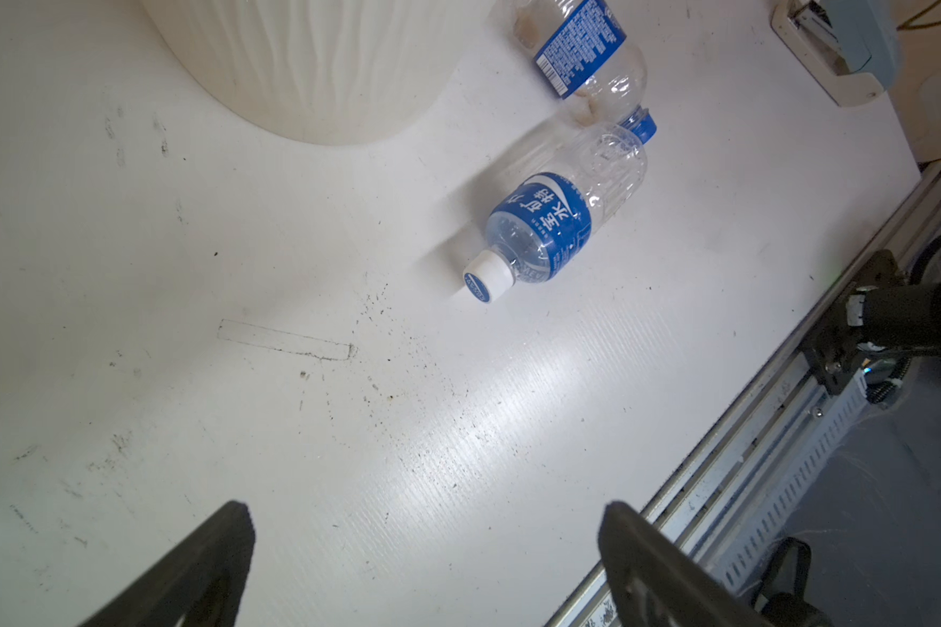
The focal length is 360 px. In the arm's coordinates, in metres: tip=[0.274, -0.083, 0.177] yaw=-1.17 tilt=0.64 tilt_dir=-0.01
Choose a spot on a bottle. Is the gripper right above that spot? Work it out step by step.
Bottle: pixel (541, 225)
Spot straight below the gripper: (361, 422)
Gap right in the image: about 0.107 m
Gap up in the image: about 0.122 m
Image right, in the arm's axes = (cos(yaw), sin(yaw)) = (cos(-1.17), sin(-1.17)) = (0.390, -0.921)
Image up, in the arm's axes = (-sin(yaw), cos(yaw)) = (0.921, 0.390)
Move = gap right * image right + gap up * image up = 0.107 * (0.390, -0.921) + 0.122 * (0.921, 0.390) = (0.154, -0.051) m
Target = tip + move = (0.274, -0.083) + (0.154, -0.051) = (0.428, -0.134) m
Length of the move = sqrt(0.154^2 + (-0.051)^2) = 0.162 m
Lined up (within 0.02 m)? 0.162 >= 0.02, so no
